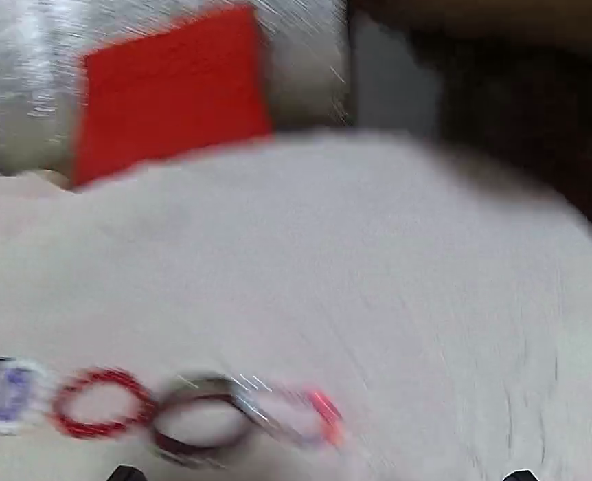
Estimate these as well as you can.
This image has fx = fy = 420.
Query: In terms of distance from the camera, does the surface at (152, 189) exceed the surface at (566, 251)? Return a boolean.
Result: true
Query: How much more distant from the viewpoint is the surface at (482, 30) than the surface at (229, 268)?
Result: ~137 millimetres
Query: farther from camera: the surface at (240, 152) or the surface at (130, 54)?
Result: the surface at (130, 54)
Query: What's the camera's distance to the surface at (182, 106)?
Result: ~769 millimetres
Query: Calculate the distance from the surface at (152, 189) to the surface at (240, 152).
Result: ~152 millimetres
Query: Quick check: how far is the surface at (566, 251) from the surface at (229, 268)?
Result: ~284 millimetres
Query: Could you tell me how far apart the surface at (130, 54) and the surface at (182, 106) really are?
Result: ~213 millimetres
